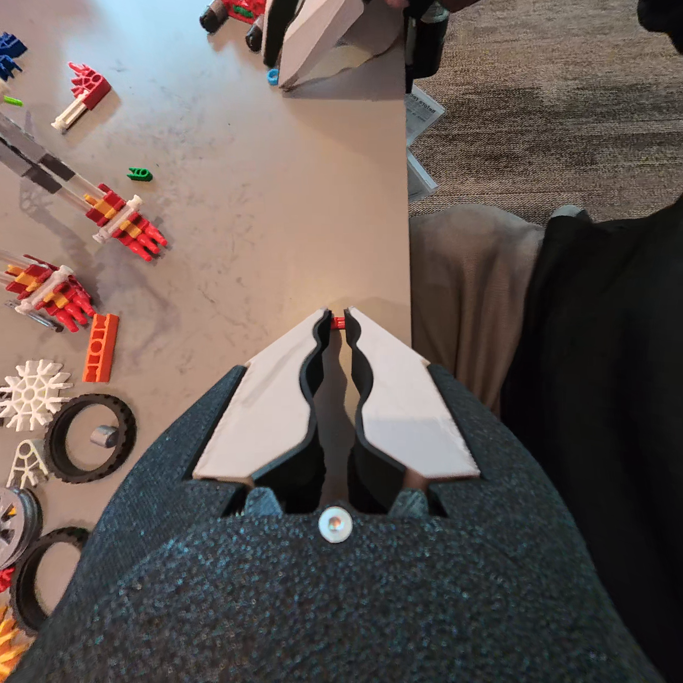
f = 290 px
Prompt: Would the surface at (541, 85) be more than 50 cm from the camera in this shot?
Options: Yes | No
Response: Yes

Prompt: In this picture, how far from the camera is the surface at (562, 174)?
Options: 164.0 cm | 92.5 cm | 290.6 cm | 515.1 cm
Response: 92.5 cm

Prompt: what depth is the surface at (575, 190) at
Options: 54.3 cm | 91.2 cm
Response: 91.2 cm

